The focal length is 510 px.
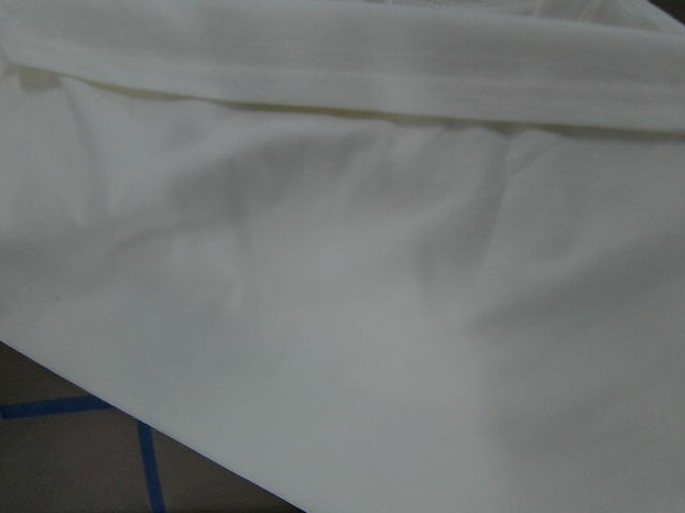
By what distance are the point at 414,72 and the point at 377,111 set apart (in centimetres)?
2.9

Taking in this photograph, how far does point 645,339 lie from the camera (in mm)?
236

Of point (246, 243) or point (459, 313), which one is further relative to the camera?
point (246, 243)

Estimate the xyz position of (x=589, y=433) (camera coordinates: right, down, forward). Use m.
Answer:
(0.116, 0.083, 0.240)

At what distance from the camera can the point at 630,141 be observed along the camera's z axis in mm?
242

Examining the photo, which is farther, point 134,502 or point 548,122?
point 134,502

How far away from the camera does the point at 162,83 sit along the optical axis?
1.045 feet

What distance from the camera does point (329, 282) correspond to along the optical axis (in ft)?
0.92

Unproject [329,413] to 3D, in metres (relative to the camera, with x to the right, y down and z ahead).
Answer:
(-0.007, 0.085, 0.275)

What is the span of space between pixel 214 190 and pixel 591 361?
0.23m

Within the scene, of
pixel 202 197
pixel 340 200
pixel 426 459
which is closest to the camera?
pixel 426 459

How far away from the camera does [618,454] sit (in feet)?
0.78

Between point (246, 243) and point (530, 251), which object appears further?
point (246, 243)

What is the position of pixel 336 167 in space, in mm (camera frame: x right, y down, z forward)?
(-3, -50, 288)

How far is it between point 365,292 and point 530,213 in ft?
0.31

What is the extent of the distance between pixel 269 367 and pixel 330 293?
5.5 centimetres

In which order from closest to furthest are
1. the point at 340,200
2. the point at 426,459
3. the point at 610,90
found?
the point at 610,90 → the point at 426,459 → the point at 340,200

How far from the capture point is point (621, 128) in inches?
9.40

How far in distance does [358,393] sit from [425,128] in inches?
5.77

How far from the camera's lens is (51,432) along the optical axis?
1.140 feet

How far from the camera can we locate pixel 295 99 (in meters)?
0.29

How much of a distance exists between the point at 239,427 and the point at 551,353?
0.566ft

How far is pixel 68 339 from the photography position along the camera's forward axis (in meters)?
0.32
